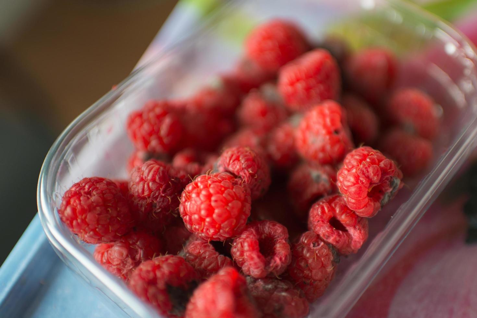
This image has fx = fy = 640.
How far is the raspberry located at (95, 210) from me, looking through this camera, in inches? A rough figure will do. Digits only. 7
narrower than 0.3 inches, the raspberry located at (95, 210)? nope
